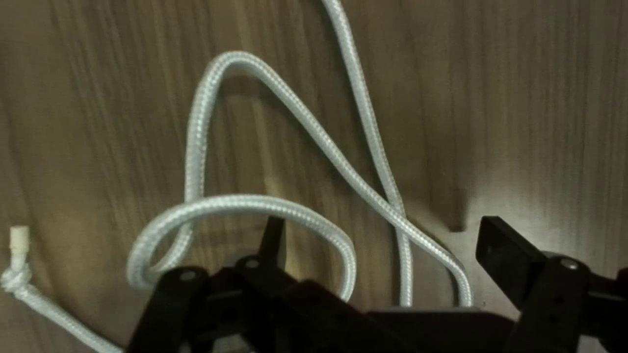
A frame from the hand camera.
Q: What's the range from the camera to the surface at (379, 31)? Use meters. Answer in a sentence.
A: Measured from the camera, the surface at (379, 31) is 0.149 meters away.
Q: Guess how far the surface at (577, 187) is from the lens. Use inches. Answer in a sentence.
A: The camera is separated from the surface at (577, 187) by 6.5 inches.
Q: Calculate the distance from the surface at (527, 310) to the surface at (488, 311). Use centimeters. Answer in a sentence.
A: Between the surface at (527, 310) and the surface at (488, 311), the distance is 11.0 centimeters.
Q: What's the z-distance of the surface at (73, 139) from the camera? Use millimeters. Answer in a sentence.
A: The surface at (73, 139) appears at a camera distance of 162 millimeters.
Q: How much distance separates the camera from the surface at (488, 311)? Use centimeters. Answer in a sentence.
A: Measured from the camera, the surface at (488, 311) is 18.4 centimeters away.
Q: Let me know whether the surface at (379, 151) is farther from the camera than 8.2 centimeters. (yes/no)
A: yes
